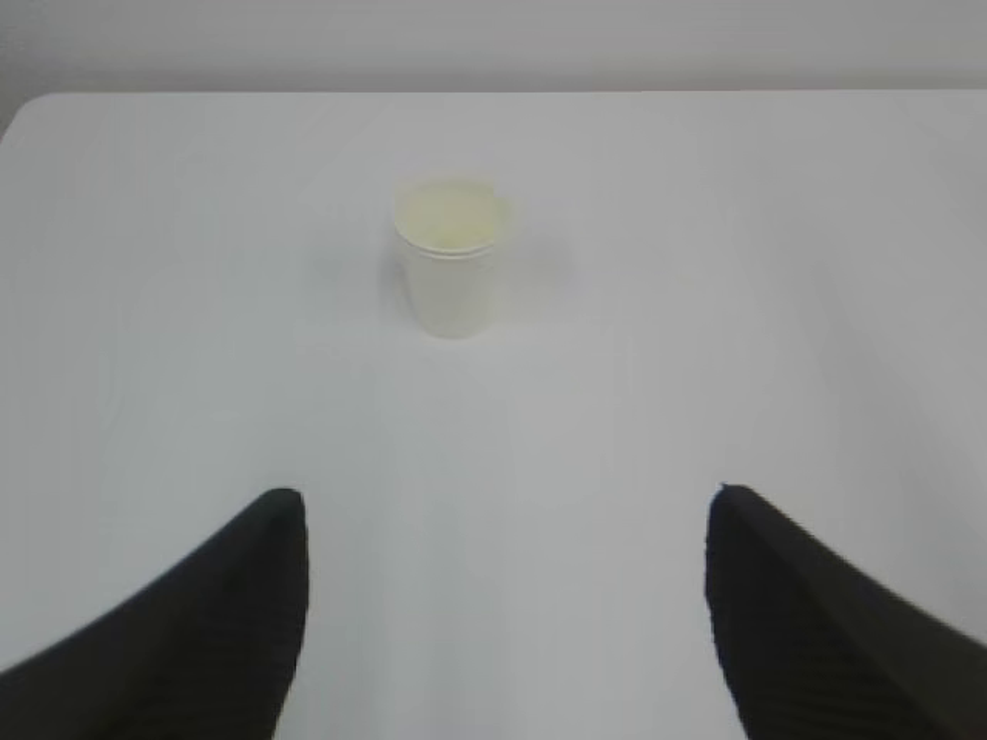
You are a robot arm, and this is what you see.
1. how far left-right is the paper cup seen at column 451, row 256 relative to the hand
28 millimetres to the left
2. How far forward, along the gripper's axis, is the paper cup seen at column 451, row 256 from the tips of the jaws?
~317 millimetres
